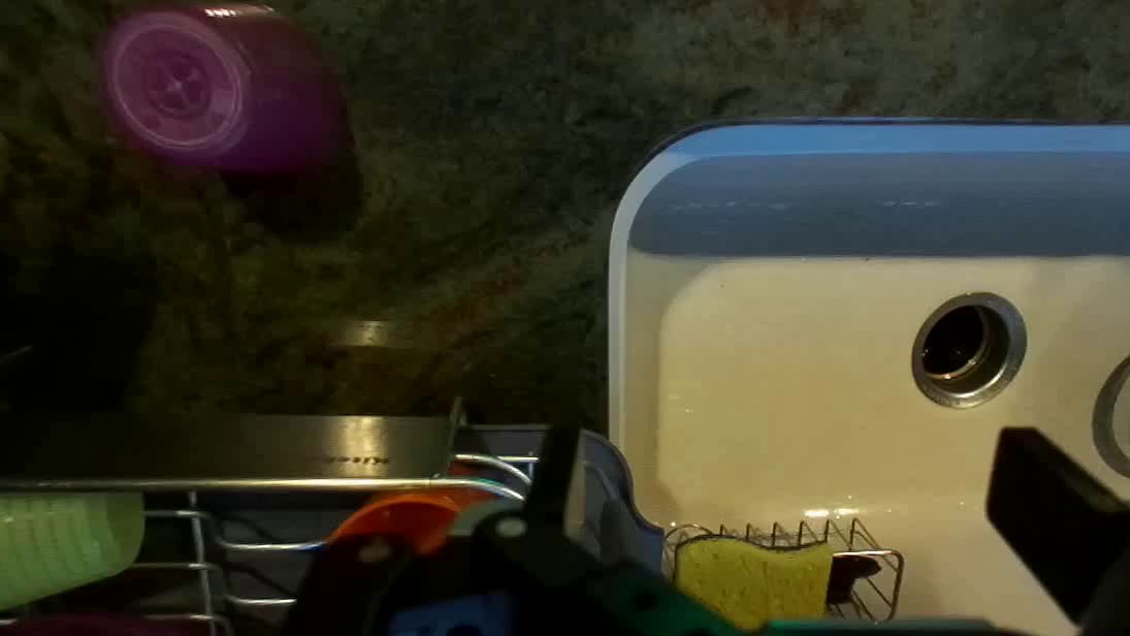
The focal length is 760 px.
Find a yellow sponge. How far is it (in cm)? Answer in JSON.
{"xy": [762, 584], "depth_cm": 57.2}
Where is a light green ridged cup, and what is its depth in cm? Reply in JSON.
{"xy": [55, 538], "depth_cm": 31.3}
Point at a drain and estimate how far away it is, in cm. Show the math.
Pixel: (968, 352)
Endpoints: (969, 294), (969, 407)
Span in pixels = 407 - 294 = 113 px
Real span ≈ 10.9 cm
Depth = focal length * real span / span in pixels = 760 * 10.9 / 113 = 73.3 cm
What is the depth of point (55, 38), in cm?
34.3
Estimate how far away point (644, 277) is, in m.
0.60
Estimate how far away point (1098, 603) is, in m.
0.09
